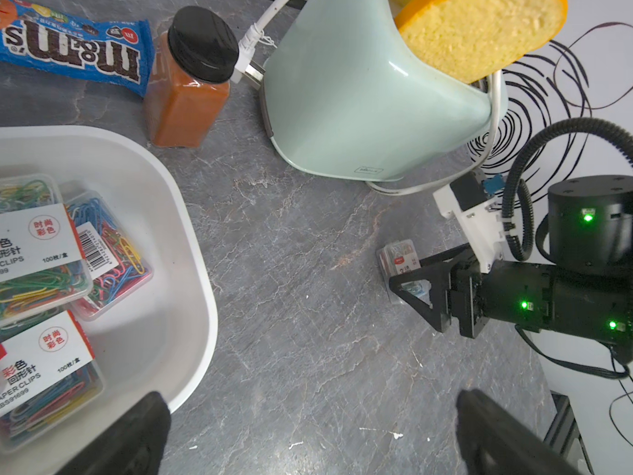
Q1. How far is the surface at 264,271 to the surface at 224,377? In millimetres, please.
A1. It's about 92 millimetres.

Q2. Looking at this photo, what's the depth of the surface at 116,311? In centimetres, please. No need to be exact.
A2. Approximately 22 centimetres.

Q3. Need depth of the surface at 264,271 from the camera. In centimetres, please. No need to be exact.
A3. 30 centimetres.

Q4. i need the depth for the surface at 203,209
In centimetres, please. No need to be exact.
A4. The surface at 203,209 sits about 28 centimetres away.

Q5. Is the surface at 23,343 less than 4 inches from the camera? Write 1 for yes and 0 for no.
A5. 0

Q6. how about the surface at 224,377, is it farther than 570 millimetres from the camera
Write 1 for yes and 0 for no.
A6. 0

